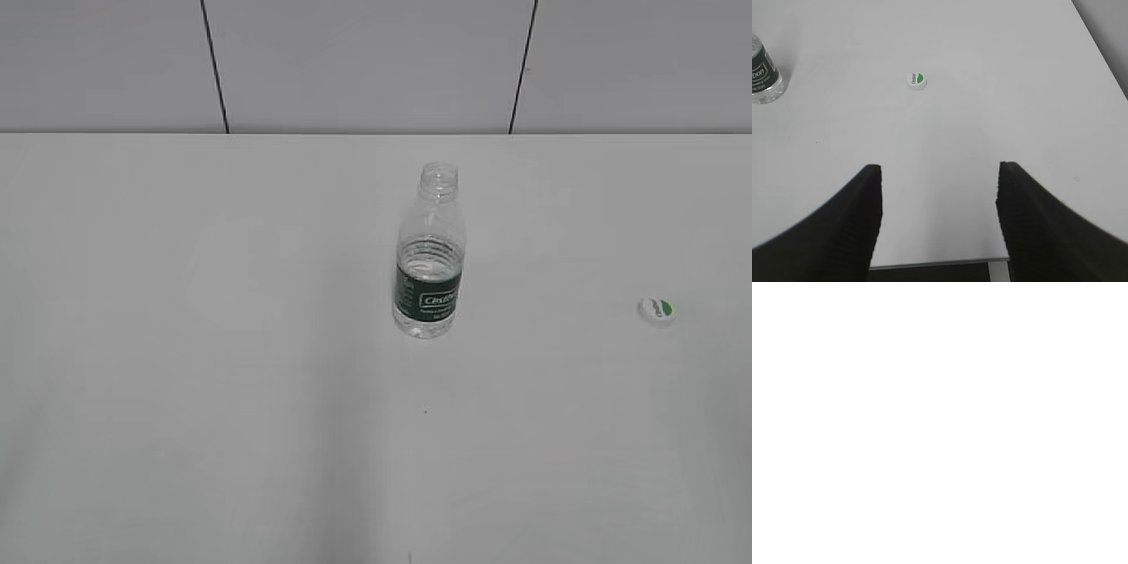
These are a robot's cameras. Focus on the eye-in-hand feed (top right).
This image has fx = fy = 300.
For alignment with the leg near (x=998, y=271), the direction of travel is right.
In the end effector's frame, the leg near (x=998, y=271)'s up/down displacement from the approach line is 210 mm down.
The remaining forward travel before the fingers are even with the leg near (x=998, y=271) is 132 mm.
